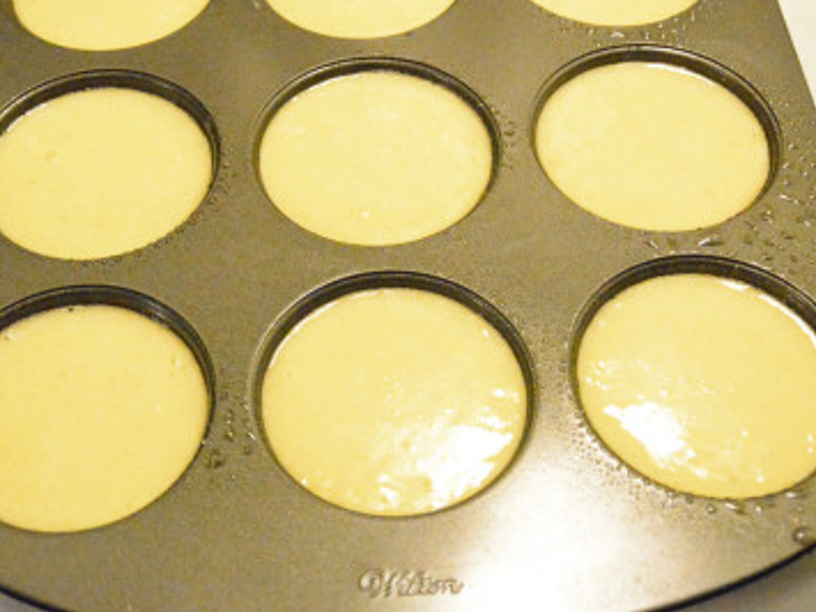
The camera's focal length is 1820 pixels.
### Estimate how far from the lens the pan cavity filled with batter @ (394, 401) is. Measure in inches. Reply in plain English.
The pan cavity filled with batter @ (394, 401) lies at roughly 18.5 inches from the camera.

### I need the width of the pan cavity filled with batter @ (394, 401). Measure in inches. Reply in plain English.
The estimated width of the pan cavity filled with batter @ (394, 401) is 2.7 inches.

